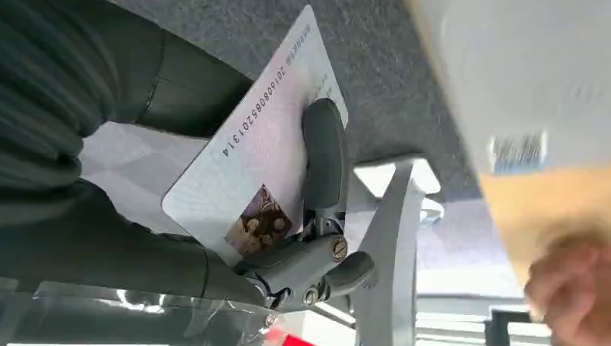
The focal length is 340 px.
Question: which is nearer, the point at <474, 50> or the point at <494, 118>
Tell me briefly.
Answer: The closer one is the point at <474, 50>.

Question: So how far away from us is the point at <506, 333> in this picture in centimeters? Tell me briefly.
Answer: Depth: 285.6 centimetres.

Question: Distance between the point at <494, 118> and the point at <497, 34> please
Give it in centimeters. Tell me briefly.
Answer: 3.8 centimetres or so.

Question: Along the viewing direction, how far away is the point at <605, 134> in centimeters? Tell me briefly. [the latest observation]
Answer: About 12.8 centimetres.

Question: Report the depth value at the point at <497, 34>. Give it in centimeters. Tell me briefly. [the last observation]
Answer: The depth is 10.5 centimetres.

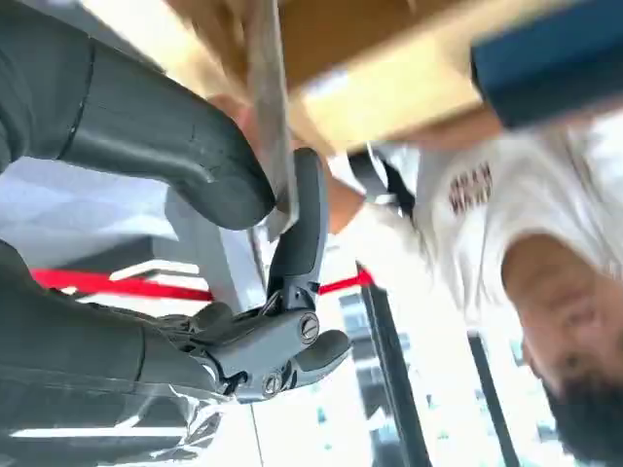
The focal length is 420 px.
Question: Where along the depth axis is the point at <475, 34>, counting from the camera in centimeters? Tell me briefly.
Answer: The camera is 47.6 centimetres from the point at <475, 34>.

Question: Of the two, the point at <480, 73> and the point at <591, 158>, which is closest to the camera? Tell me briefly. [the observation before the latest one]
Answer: I'd say the point at <480, 73>.

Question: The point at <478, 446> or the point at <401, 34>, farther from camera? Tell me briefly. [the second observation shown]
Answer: The point at <478, 446> is farther.

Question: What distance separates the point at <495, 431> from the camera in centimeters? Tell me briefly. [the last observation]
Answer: Looks like 277.4 centimetres.

